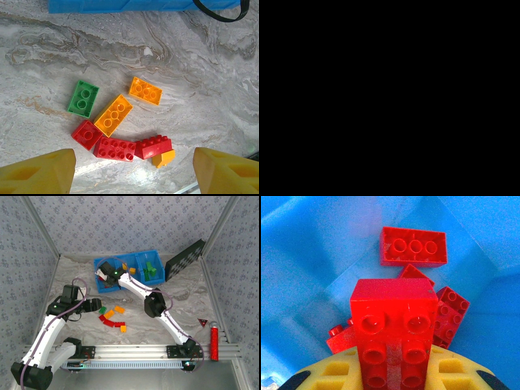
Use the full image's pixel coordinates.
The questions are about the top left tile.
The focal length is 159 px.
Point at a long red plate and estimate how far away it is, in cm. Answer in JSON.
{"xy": [115, 149], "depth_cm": 24.9}
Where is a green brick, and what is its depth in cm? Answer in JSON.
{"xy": [83, 99], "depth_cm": 23.3}
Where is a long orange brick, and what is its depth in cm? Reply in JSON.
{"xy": [113, 115], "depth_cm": 25.2}
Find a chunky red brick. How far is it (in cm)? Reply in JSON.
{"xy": [153, 146], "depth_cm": 26.8}
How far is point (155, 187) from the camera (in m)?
0.304
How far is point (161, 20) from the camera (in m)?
0.335
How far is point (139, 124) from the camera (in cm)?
29.3
